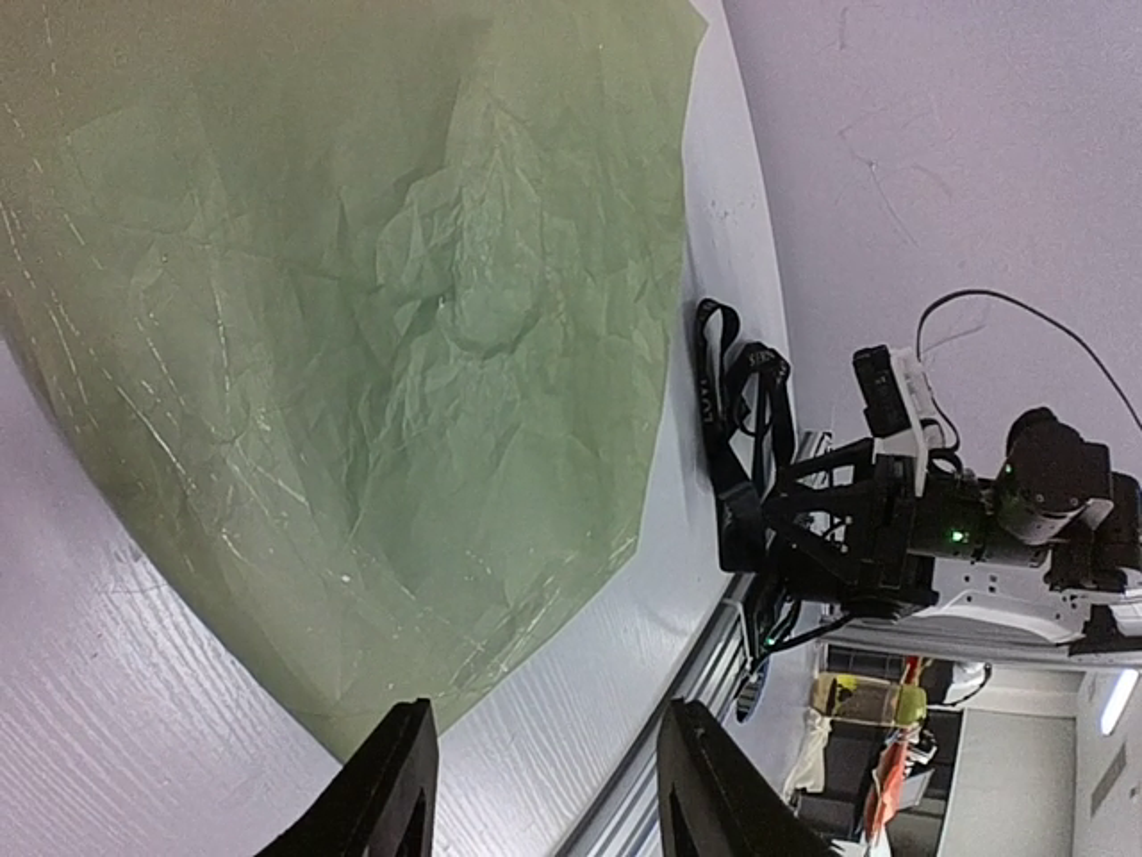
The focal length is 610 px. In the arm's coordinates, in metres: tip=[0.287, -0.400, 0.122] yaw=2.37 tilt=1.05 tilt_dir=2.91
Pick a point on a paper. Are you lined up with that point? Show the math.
Paper: pixel (357, 304)
Going straight down, the gripper lands at: (270, 614)
Offset right in the picture ≈ 0.008 m
Offset up in the picture ≈ 0.079 m
Picture right, in the arm's axes = (cos(yaw), sin(yaw)) = (cos(2.37), sin(2.37)) = (-0.717, 0.697)
Picture up, in the arm's axes = (-sin(yaw), cos(yaw)) = (-0.697, -0.717)
Move = offset right × picture right + offset up × picture up = 0.008 × (-0.717, 0.697) + 0.079 × (-0.697, -0.717) = (-0.061, -0.051) m
New position = tip + move = (0.287, -0.400) + (-0.061, -0.051) = (0.226, -0.451) m
Distance to move = √((-0.061)² + (-0.051)²) = 0.080 m
Lined up (within 0.02 m)? 0.080 ≥ 0.02, so no
